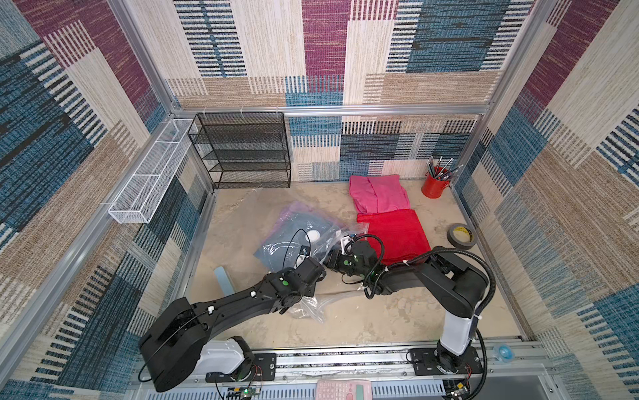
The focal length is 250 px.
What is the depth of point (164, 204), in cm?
91.0
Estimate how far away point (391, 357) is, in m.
0.79
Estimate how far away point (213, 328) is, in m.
0.44
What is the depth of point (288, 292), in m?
0.60
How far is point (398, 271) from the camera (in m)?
0.64
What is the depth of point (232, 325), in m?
0.49
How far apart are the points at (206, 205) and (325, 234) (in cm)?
67.0
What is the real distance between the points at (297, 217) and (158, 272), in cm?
51.2
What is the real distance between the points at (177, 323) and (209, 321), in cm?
6.8
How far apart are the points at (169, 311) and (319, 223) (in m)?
0.60
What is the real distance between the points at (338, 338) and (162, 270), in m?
0.65
